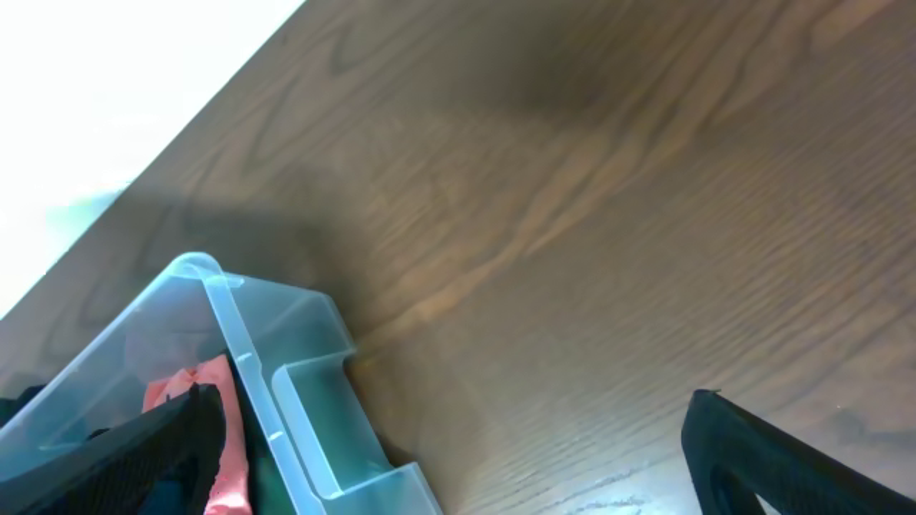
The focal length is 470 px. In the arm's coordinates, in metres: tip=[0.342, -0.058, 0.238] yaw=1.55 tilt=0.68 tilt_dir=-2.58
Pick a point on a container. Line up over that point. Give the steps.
Container: pixel (244, 319)
Spot straight below the gripper: (603, 348)
Gap right in the image ~ -0.196 m
Gap up in the image ~ 0.020 m
Image right, in the arm's axes = (cos(yaw), sin(yaw)) = (cos(1.55), sin(1.55)) = (0.021, 1.000)
Image up, in the arm's axes = (-sin(yaw), cos(yaw)) = (-1.000, 0.021)
Move = gap right * image right + gap up * image up = -0.196 * (0.021, 1.000) + 0.020 * (-1.000, 0.021) = (-0.024, -0.196) m
Goal = tip + move = (0.342, -0.058) + (-0.024, -0.196) = (0.318, -0.254) m
Length of the move = sqrt((-0.024)**2 + (-0.196)**2) = 0.197 m
Lined up to begin with (within 0.02 m)? 0.197 >= 0.02, so no
